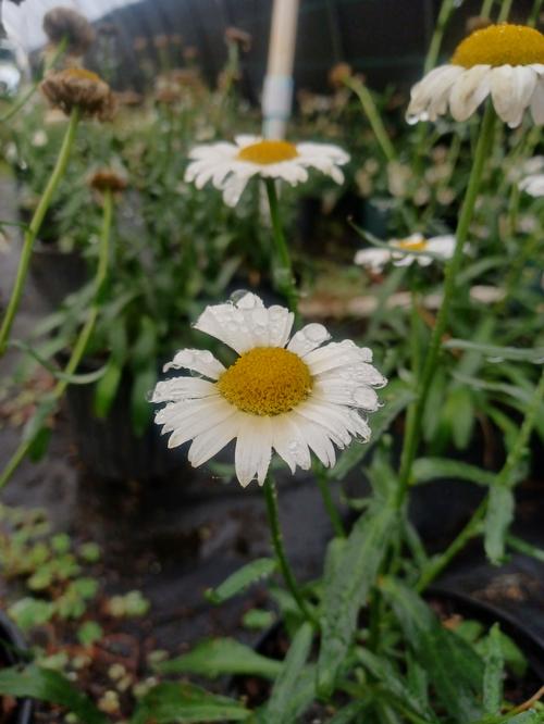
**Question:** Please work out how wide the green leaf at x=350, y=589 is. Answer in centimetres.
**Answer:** 1.6

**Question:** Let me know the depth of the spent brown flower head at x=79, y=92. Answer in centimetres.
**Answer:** 36.8

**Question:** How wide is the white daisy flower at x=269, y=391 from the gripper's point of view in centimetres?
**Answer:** 6.7

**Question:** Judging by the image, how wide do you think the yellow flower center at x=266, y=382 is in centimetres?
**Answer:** 2.7

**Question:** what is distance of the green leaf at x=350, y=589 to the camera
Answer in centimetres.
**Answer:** 33.8

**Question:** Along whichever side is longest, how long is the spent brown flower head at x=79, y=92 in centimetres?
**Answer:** 2.9

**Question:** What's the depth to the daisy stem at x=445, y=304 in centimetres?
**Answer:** 33.3

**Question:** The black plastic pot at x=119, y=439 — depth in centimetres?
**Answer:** 60.9

